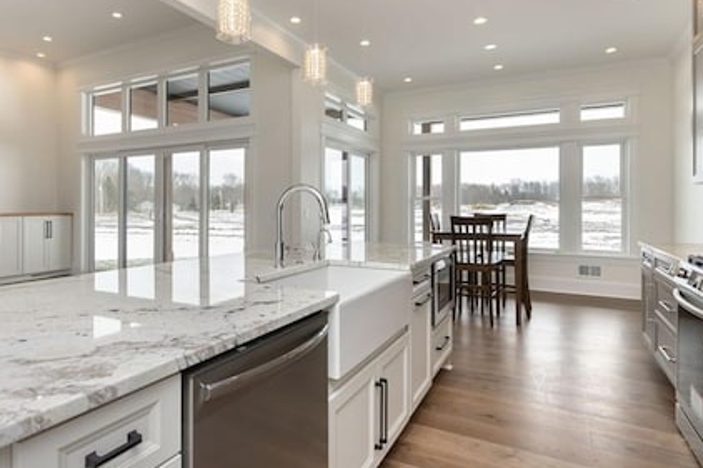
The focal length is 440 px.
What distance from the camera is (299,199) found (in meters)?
4.93

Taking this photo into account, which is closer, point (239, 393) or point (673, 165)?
point (239, 393)

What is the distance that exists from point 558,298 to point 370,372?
15.7 feet

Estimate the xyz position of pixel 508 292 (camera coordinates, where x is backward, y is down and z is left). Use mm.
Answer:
(-5948, 730, -1989)

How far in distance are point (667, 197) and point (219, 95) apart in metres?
5.68

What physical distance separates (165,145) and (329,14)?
2.90 metres

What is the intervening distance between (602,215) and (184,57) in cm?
585

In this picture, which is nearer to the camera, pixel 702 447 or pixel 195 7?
pixel 702 447

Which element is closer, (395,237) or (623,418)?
(623,418)

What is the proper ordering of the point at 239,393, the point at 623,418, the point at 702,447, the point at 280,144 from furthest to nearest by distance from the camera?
the point at 280,144, the point at 623,418, the point at 702,447, the point at 239,393

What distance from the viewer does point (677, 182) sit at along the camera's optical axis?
549cm

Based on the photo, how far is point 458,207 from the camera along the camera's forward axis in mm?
6840

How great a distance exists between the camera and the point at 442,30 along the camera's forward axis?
4604mm

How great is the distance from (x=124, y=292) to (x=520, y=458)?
1.97 m

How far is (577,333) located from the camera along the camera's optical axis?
14.2ft

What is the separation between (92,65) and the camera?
5948 mm

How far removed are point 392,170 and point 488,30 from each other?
2837 millimetres

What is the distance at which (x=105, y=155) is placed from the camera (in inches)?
240

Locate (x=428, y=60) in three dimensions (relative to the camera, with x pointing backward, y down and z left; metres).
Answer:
(-5.55, -2.21, -0.95)

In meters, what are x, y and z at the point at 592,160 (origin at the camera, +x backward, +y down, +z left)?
(-6.17, -1.01, -3.17)

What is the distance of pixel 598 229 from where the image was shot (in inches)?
243

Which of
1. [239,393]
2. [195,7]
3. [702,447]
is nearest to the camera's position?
[239,393]

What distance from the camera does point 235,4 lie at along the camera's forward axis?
2.06 m
